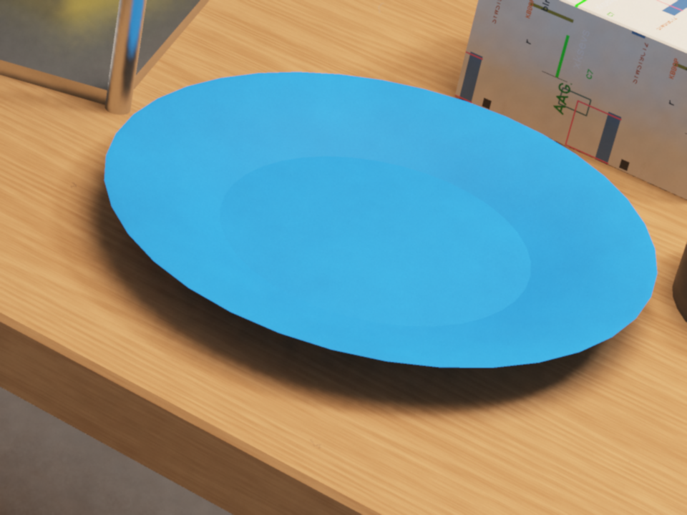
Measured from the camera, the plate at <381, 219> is 743 mm away.
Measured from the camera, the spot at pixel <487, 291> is 712 mm away.
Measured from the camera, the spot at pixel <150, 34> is 839 mm away.
